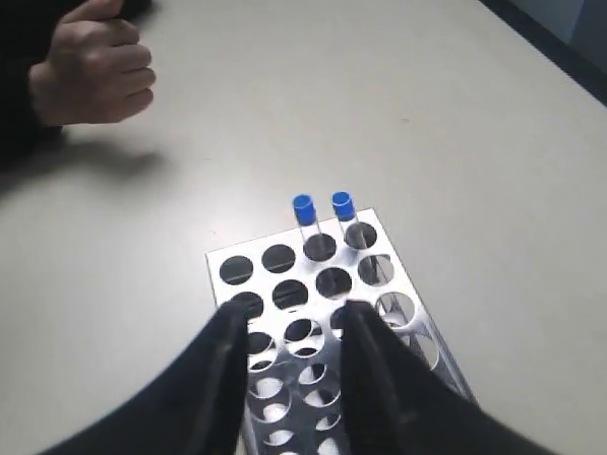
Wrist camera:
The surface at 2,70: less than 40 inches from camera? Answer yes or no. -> yes
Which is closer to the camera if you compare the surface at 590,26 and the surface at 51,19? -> surface at 51,19
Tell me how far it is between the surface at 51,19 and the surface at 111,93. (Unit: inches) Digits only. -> 9.6
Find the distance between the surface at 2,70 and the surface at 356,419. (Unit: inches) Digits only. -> 19.1
